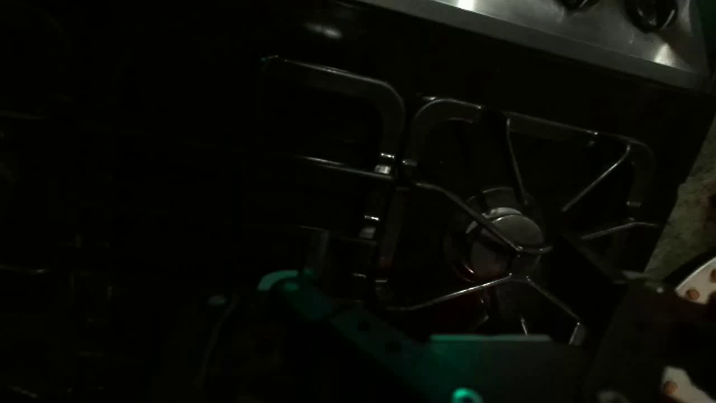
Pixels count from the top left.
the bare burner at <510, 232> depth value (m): 0.333
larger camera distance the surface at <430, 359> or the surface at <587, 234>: surface at <587, 234>
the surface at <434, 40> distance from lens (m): 0.291
